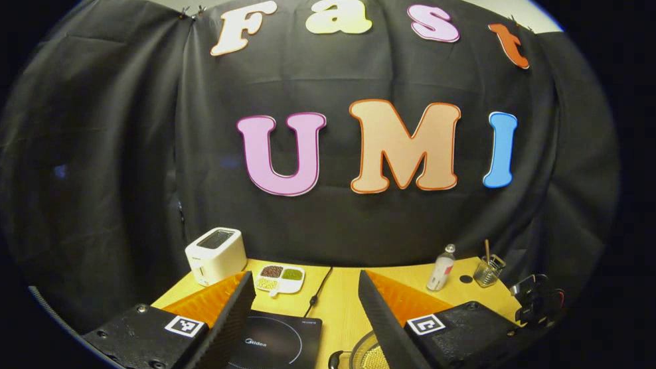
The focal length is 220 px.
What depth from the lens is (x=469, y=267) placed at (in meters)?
0.630

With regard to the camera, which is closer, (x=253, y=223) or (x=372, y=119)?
(x=372, y=119)

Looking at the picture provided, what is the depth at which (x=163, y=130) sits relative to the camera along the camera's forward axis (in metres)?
0.598

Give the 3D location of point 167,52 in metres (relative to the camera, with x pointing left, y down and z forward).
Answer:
(0.634, -0.620, 0.506)

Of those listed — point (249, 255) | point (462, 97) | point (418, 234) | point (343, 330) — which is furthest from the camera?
point (249, 255)

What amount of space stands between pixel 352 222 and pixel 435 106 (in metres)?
0.477

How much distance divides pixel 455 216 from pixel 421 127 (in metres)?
0.354

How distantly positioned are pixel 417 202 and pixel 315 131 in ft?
1.293

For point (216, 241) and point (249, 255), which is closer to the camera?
point (216, 241)

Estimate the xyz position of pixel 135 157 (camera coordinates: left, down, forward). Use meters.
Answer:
(0.656, -0.102, 0.497)

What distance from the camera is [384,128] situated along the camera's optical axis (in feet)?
1.828

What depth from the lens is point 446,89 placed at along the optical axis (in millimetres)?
509

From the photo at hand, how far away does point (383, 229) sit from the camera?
0.662 metres

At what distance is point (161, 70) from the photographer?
1.683 ft

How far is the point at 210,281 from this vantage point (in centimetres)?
50.5

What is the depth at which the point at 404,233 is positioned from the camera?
0.659 meters

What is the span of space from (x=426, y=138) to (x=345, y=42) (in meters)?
0.418

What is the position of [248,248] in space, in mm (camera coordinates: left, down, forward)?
(299, 283, 739)

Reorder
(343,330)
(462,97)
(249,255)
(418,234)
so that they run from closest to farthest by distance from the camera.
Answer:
1. (343,330)
2. (462,97)
3. (418,234)
4. (249,255)

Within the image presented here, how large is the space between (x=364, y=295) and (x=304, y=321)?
0.396m

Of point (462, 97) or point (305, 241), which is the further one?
point (305, 241)

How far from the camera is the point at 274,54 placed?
55.5cm

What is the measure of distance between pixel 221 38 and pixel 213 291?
36.54 inches
